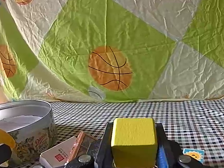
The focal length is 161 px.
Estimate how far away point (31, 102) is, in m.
0.402
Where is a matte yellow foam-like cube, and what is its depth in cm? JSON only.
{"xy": [133, 141], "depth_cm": 9.2}
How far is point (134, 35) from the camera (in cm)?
51.8
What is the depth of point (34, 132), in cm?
23.4
